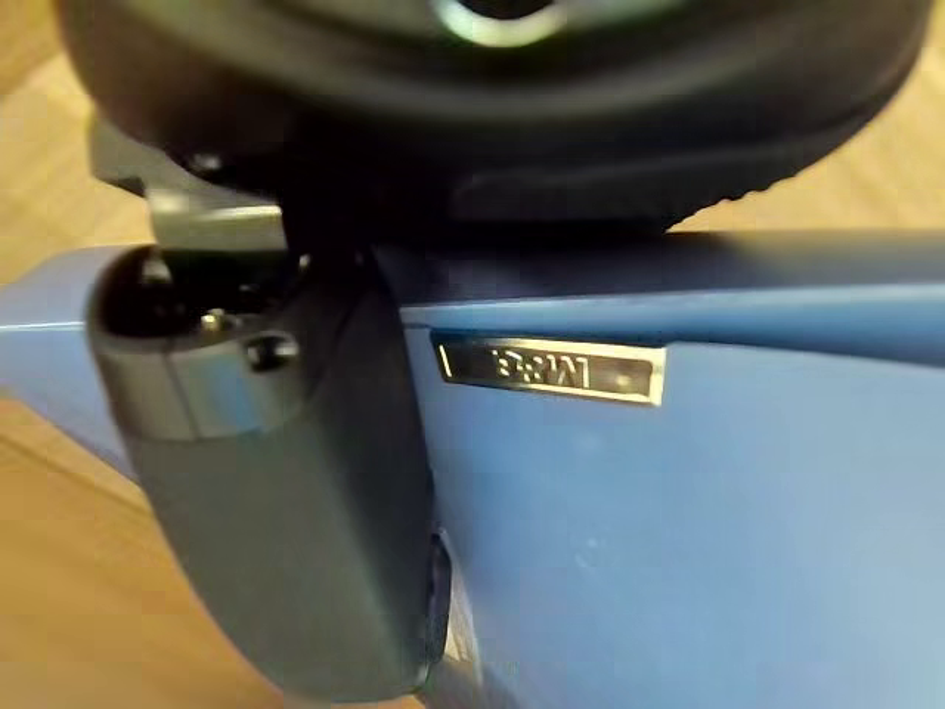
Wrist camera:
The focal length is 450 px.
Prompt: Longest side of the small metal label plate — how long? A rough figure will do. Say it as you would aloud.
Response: three centimetres

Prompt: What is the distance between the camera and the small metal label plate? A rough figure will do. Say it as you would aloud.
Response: six centimetres

